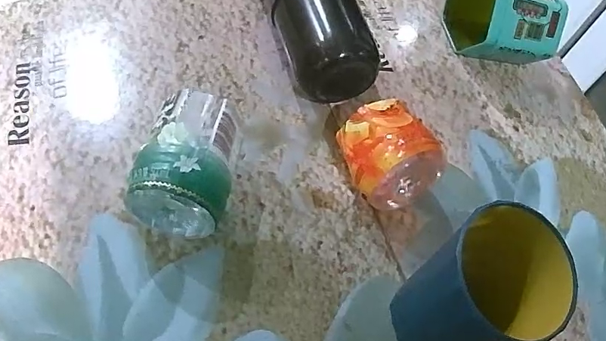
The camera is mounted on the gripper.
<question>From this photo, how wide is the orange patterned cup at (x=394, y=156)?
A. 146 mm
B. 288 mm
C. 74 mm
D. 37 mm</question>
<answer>C.</answer>
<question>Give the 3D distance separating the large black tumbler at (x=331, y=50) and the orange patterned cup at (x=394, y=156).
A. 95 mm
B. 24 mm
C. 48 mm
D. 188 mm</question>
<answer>A.</answer>
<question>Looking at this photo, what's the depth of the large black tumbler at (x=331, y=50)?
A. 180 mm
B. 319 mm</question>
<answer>B.</answer>
